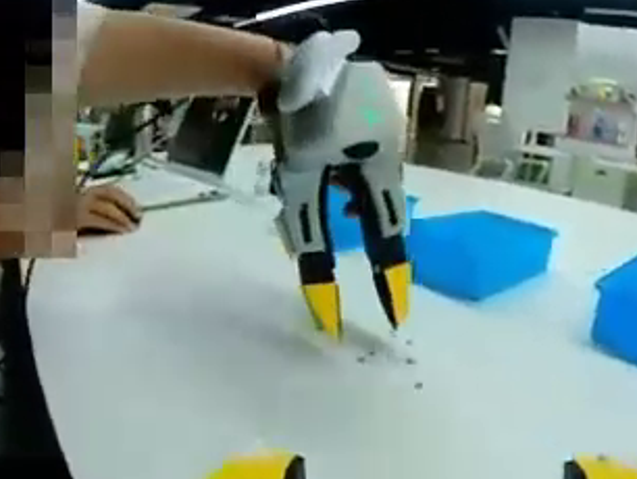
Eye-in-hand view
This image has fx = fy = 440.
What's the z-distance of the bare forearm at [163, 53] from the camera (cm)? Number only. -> 28.9
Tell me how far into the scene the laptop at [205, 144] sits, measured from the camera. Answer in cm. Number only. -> 92.0
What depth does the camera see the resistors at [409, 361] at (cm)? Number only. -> 31.0
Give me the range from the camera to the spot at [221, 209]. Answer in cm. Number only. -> 76.1
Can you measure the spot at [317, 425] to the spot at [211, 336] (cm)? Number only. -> 13.7
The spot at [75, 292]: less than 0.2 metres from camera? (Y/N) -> N
